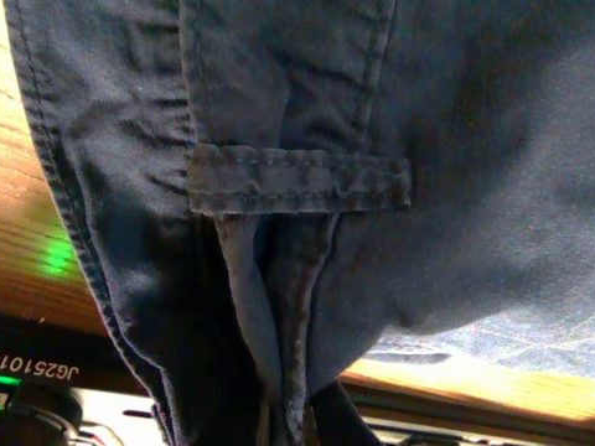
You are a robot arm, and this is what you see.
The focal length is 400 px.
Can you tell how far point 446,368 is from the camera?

It's 24.9 centimetres away.

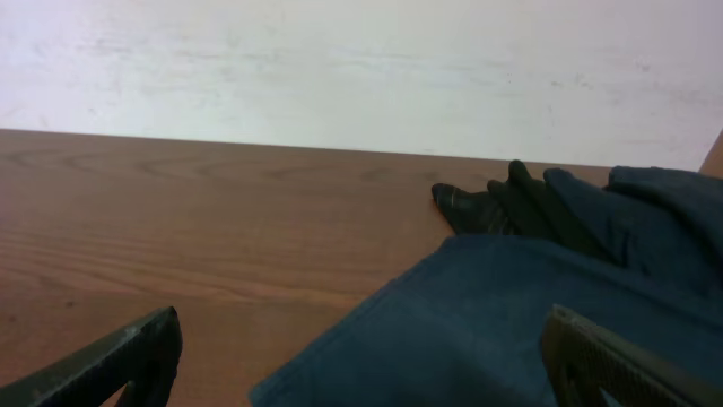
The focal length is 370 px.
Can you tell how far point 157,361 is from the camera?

It's 8.4 centimetres away.

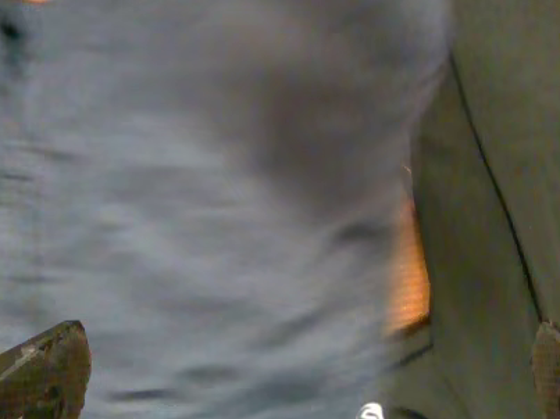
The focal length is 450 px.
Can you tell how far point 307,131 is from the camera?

It's 31.9 centimetres away.

